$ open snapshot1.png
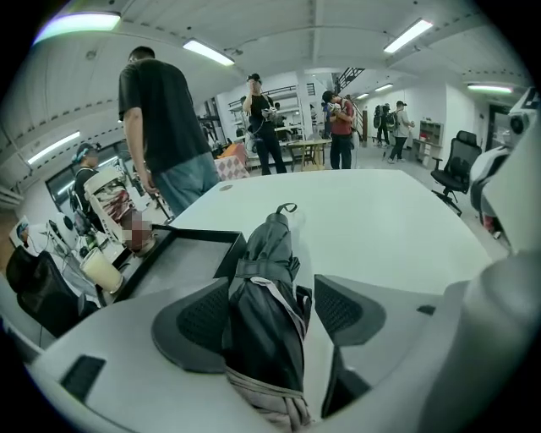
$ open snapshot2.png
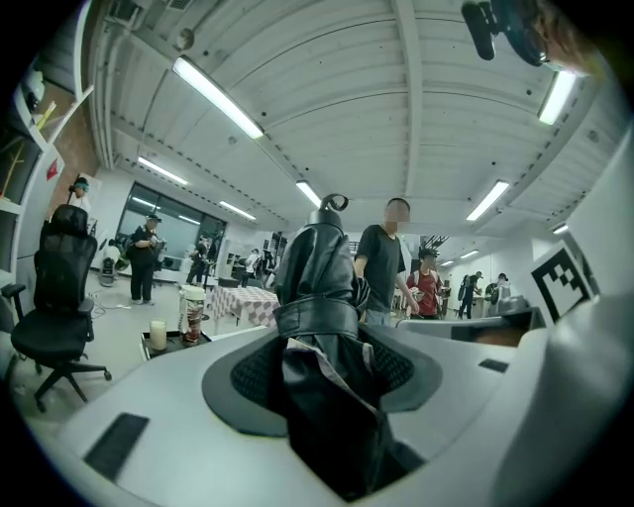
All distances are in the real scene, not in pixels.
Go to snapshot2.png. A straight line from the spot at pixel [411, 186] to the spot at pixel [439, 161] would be 0.57 meters long.
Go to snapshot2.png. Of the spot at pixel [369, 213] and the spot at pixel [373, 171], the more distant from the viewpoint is the spot at pixel [369, 213].
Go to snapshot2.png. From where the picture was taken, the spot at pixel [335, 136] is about 1.68 meters away.
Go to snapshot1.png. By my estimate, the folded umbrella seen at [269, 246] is 0.13 meters from the camera.
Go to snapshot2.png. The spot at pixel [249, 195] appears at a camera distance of 3.64 meters.
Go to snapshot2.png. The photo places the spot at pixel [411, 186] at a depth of 2.07 meters.
